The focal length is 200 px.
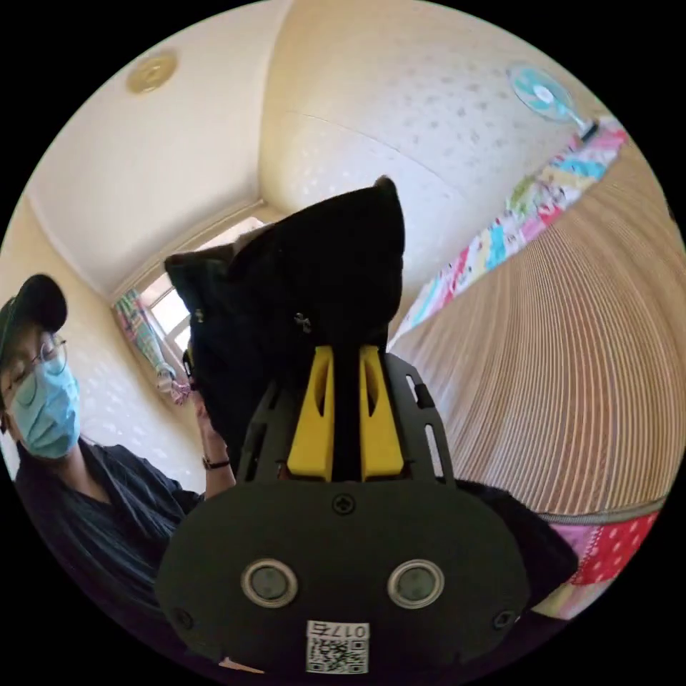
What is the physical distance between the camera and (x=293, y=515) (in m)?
0.04

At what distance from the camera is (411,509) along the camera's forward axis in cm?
4.3

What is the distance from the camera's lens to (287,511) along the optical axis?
0.04 m

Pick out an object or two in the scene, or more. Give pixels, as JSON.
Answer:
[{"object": "ribbed mat", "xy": [571, 371]}, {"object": "black pants", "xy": [299, 299]}]

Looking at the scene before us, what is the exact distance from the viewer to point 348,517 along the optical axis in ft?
0.14

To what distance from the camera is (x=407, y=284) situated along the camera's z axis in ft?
6.06

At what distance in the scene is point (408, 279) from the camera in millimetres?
1792

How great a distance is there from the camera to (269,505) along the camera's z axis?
0.04 m
